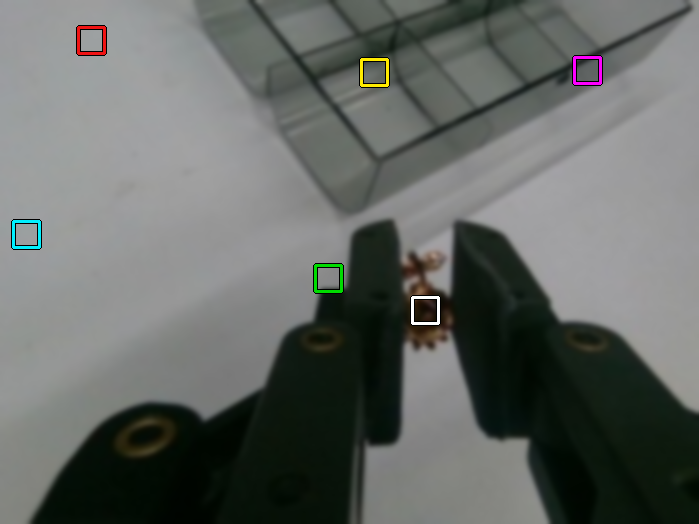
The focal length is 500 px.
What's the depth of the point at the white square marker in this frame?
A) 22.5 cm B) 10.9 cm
B) 10.9 cm
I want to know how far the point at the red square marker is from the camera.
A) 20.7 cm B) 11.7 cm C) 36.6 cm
A) 20.7 cm
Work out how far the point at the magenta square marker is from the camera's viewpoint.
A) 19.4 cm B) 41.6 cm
A) 19.4 cm
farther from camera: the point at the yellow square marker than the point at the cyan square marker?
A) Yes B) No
A) Yes
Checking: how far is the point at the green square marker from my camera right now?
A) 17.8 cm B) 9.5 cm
A) 17.8 cm
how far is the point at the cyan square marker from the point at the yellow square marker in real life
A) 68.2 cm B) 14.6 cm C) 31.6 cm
B) 14.6 cm
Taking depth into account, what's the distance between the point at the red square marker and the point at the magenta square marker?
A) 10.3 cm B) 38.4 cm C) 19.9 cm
C) 19.9 cm
